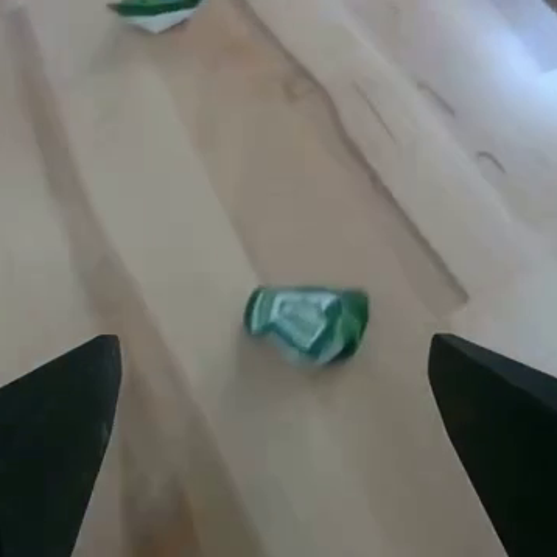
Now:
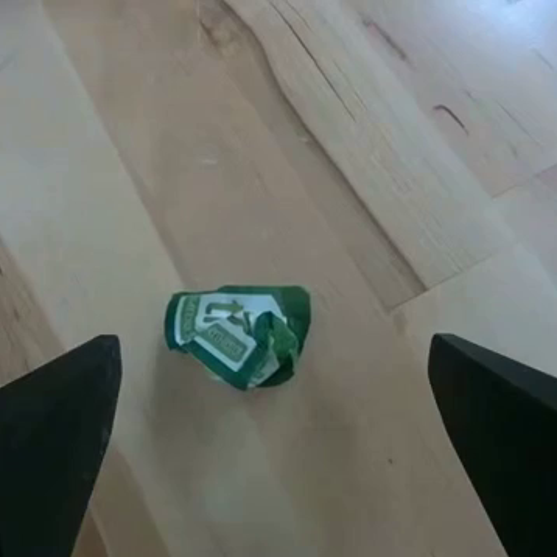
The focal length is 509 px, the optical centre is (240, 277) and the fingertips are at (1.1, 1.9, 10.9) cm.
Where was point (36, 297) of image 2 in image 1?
[139, 292]
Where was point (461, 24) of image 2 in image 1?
[503, 91]
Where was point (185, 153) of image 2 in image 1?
[265, 182]
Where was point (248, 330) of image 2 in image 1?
[320, 313]
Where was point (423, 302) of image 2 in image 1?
[466, 310]
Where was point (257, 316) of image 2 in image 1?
[328, 303]
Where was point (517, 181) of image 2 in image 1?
[550, 215]
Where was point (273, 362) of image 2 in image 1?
[339, 342]
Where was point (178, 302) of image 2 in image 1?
[257, 297]
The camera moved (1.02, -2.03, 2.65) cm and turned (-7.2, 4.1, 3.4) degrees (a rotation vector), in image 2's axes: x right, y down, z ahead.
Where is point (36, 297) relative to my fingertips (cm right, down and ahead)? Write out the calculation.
In image 1: (139, 292)
Lens distortion: small
Without the rotation = (139, 292) rotated by (7.2, -4.1, -3.4) degrees = (99, 235)
Shift in x = 99 − 36 = 63 px
Pixels from centre = 99 − 240 = -141 px
Depth = (focal length × move right − pixels from centre × move ahead) ÷ shift = (509 × 1.02 − (-141) × 2.65) ÷ 63 = (519.18 − (-373.65)) ÷ 63 = 892.83 ÷ 63 = 14.2 cm
Right of the camera = (x − centre x) × depth ÷ focal length = (36 − 240) × 14.2 ÷ 509 = -5.7 cm
Down from the camera = (y − centre y) × depth ÷ focal length = (297 − 277) × 14.2 ÷ 509 = 0.6 cm
Offset = (right, down, depth) − fingertips = (-5.7, 0.6, 14.2) − (1.1, 1.9, 10.9) = (-6.8, -1.3, 3.3) cm
If I closed now, would that point be between the fingertips? no
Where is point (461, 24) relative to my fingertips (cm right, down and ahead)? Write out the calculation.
In image 1: (503, 91)
Lens distortion: small, but there's too little parallax to triangulate reliably
Estimated depth ≈ 16.7 cm
Right of the camera = (x − centre x) × depth ÷ focal length = (461 − 240) × 16.7 ÷ 509 = 7.3 cm
Down from the camera = (y − centre y) × depth ÷ focal length = (24 − 277) × 16.7 ÷ 509 = -8.3 cm
Offset = (right, down, depth) − fingertips = (7.3, -8.3, 16.7) − (1.1, 1.9, 10.9) = (6.2, -10.2, 5.8) cm
If I closed now, would that point be between the fingertips? no
